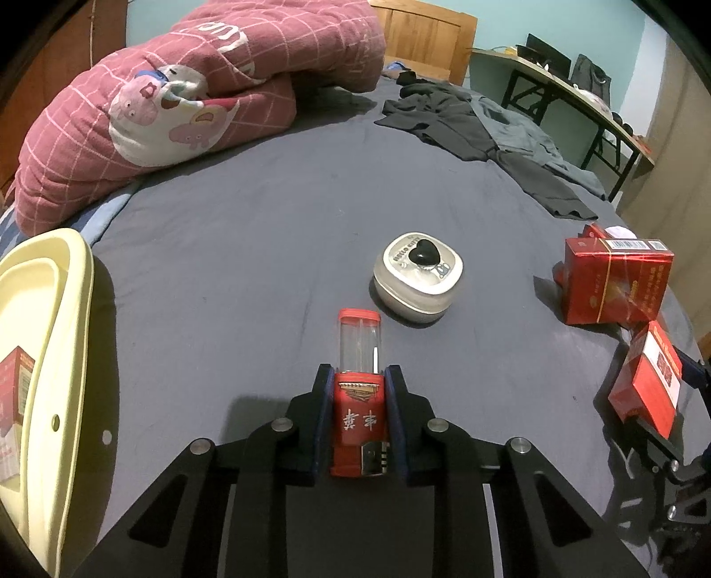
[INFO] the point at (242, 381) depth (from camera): 4.4 inches.
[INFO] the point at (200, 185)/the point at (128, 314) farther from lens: The point at (200, 185).
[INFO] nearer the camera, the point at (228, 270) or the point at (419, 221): The point at (228, 270).
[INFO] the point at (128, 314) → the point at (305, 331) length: 4.5 inches.
